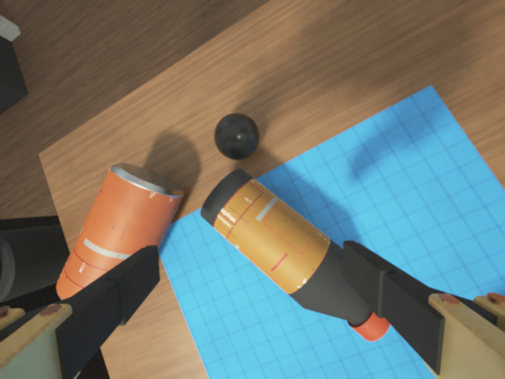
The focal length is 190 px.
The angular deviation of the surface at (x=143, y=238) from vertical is 27°.
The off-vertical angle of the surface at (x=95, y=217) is 78°.
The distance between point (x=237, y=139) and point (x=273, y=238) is 3.3 in.
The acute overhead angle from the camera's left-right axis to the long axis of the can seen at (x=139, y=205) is 63°.
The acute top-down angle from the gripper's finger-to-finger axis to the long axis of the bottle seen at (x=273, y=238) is 40°.
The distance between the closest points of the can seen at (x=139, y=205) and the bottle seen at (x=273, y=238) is 1.2 in.
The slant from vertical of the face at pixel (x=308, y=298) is 61°.
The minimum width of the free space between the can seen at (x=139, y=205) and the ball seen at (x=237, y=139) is 2.1 in.
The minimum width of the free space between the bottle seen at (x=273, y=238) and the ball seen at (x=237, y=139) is 0.4 in.
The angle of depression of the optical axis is 78°.
